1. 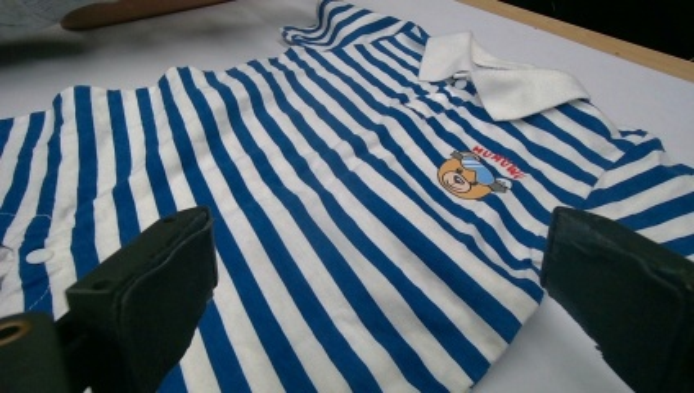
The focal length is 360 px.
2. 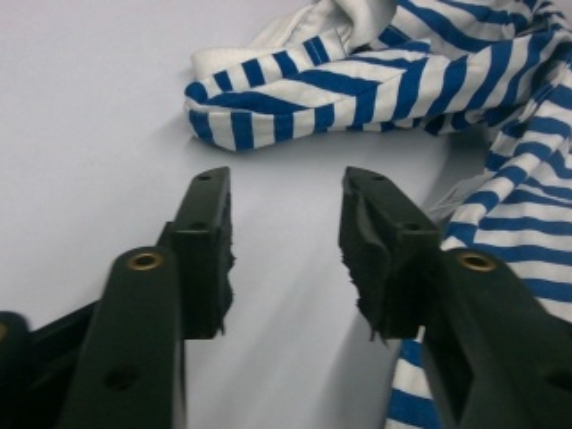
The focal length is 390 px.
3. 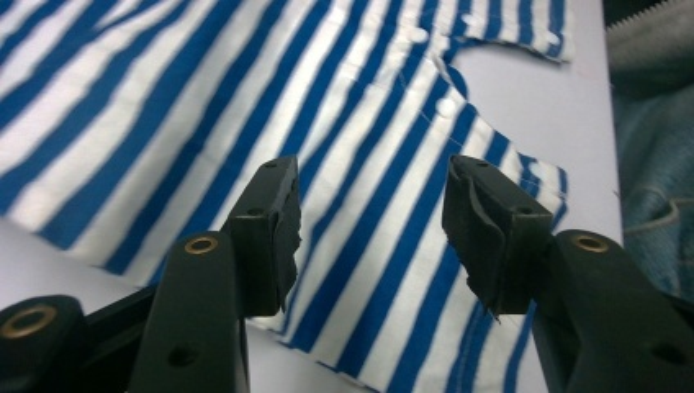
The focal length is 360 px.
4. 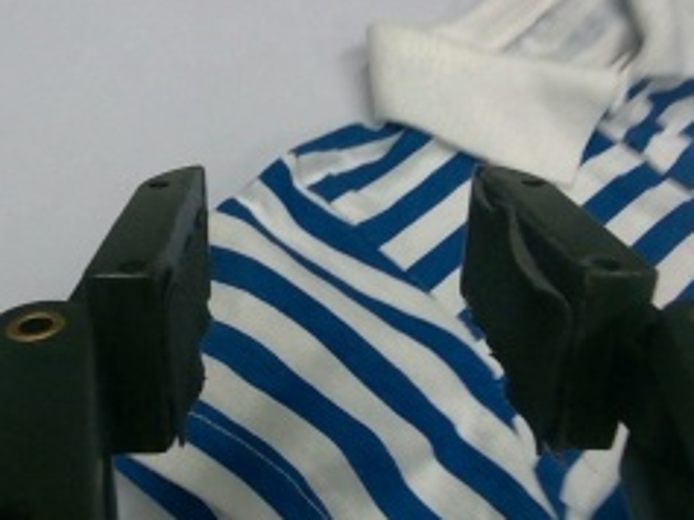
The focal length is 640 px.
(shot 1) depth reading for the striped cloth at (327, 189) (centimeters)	19.3
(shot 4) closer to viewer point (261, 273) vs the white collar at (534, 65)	point (261, 273)
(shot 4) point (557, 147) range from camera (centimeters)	22.1
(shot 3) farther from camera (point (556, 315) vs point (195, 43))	point (195, 43)
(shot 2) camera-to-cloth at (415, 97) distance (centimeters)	18.8
